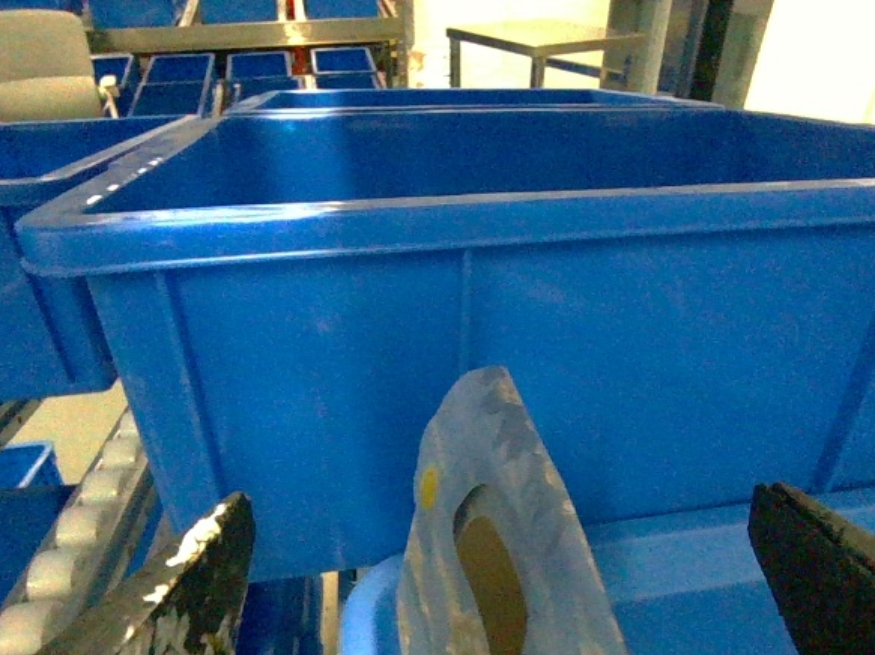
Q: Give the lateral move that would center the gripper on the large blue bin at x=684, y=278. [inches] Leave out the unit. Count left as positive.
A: -3.2
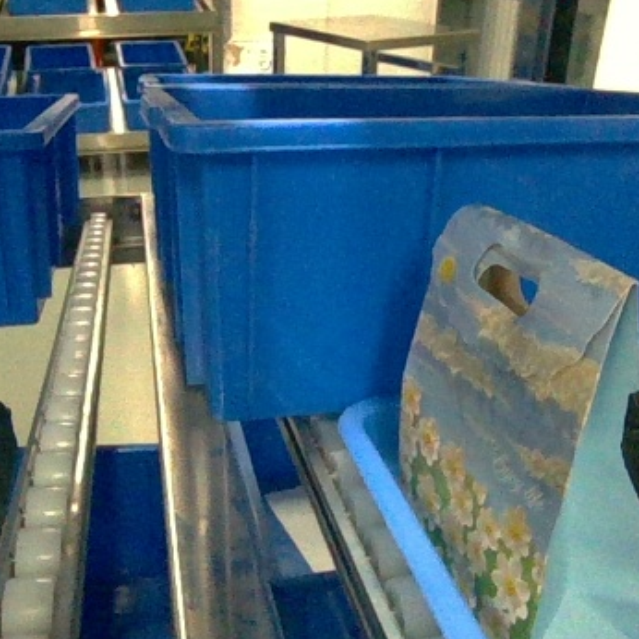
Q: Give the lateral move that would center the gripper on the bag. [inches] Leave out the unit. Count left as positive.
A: -3.4
